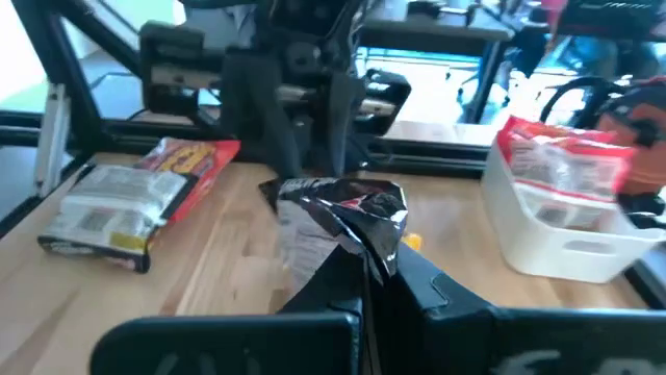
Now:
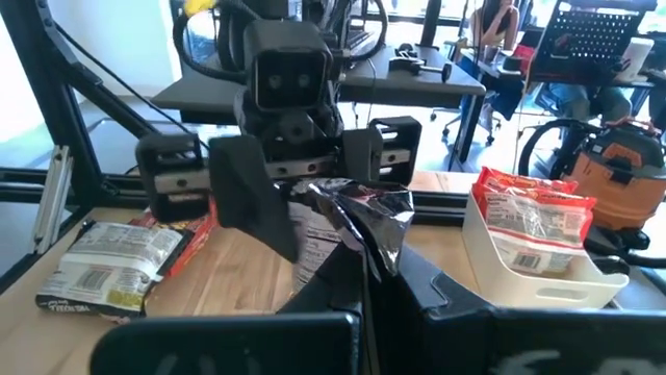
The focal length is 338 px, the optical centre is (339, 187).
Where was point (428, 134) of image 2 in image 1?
[440, 93]
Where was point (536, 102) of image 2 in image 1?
[559, 60]
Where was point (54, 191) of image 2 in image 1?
[52, 133]
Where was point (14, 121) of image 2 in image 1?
[19, 74]
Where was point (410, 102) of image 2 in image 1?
[427, 49]
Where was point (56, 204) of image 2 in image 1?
[55, 147]
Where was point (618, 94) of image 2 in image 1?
[650, 51]
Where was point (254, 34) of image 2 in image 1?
moved
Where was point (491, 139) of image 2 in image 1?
[507, 99]
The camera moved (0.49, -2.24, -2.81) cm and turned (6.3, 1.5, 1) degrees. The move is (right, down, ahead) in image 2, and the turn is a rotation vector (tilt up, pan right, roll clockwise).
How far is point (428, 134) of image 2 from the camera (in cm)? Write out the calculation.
Same point in image 1: (440, 93)
Lens distortion: small
Corrected for the turn = (440, 93) rotated by (-6.3, -1.5, -1) degrees = (427, 131)
Parallax in y = 131 - 134 = -3 px, too small to triangulate
Depth by eye ≈ 306.6 cm
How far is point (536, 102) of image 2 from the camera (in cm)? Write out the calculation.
Same point in image 1: (559, 60)
Lens distortion: small
Corrected for the turn = (559, 60) rotated by (-6.3, -1.5, -1) degrees = (538, 99)
Parallax in y = 99 - 102 = -3 px, too small to triangulate
Depth by eye ≈ 323.4 cm
